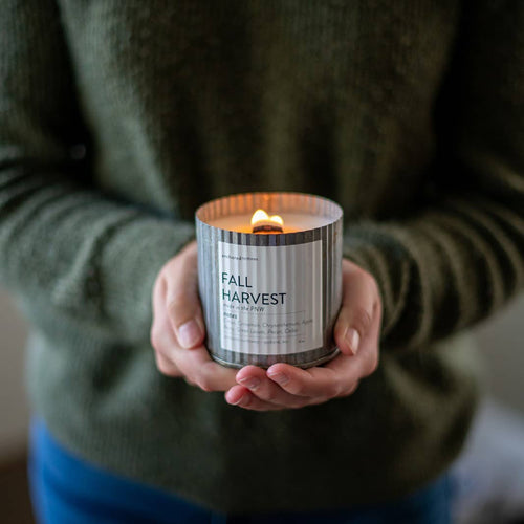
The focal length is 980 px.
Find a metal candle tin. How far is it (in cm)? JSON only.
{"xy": [269, 279], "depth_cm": 52.7}
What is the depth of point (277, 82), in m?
0.698
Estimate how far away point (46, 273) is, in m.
0.690
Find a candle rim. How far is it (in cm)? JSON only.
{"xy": [269, 198], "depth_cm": 57.9}
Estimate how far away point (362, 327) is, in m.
0.558
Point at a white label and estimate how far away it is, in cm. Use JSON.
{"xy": [270, 298], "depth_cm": 53.1}
